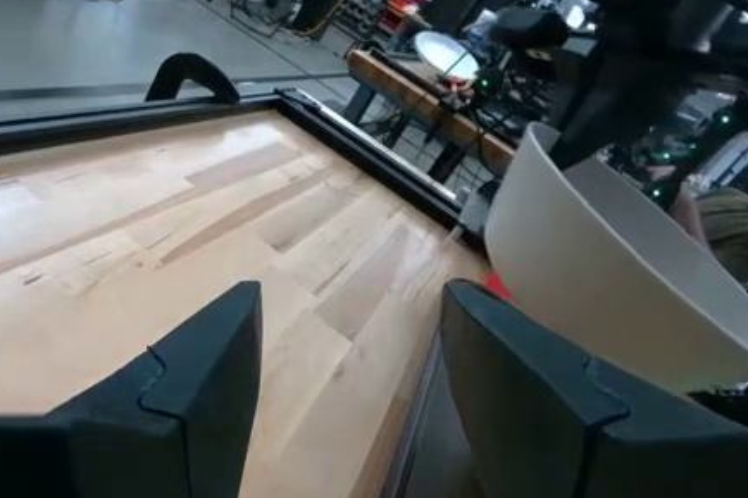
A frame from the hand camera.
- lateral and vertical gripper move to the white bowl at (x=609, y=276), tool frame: Right 0.118 meters, then down 0.050 meters
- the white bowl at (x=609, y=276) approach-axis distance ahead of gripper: 0.117 meters
